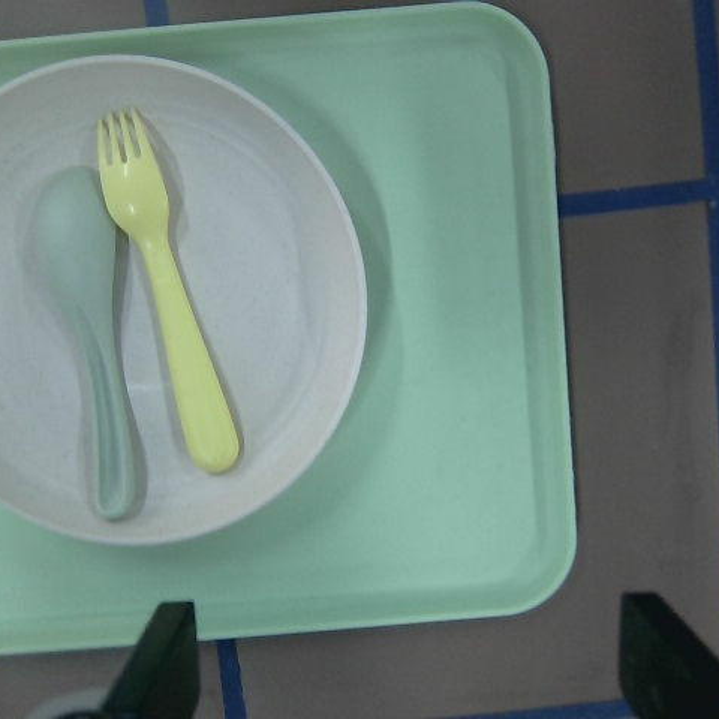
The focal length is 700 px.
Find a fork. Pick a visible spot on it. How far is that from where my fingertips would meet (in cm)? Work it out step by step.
Where the fingertips would meet: at (403, 612), depth: about 16.0 cm
Fork: at (131, 179), depth: about 27.9 cm
Ahead = object depth - fingertip depth = 27.9 - 16.0 = 11.9 cm
Right of the fingertips: about -10.0 cm
Down from the fingertips: about -13.1 cm
Straight-line distance = sqrt(ahead^2 + right^2 + down^2) = sqrt(11.9^2 + (-10.0)^2 + (-13.1)^2) = 20.3 cm
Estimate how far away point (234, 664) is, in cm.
31.4
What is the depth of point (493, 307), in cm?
29.8
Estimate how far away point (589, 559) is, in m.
0.31
